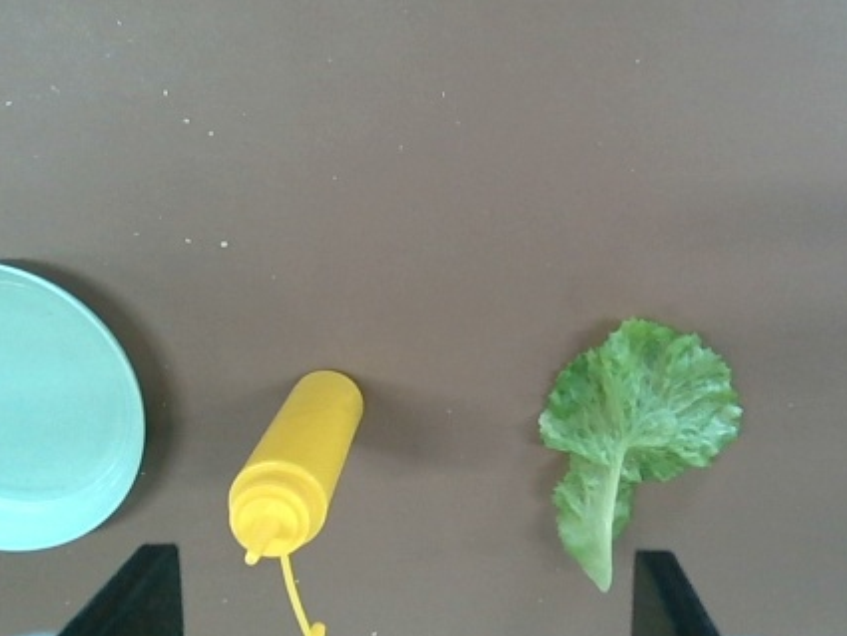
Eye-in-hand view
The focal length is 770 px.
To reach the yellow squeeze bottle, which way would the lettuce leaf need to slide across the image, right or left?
left

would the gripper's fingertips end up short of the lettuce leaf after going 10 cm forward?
yes

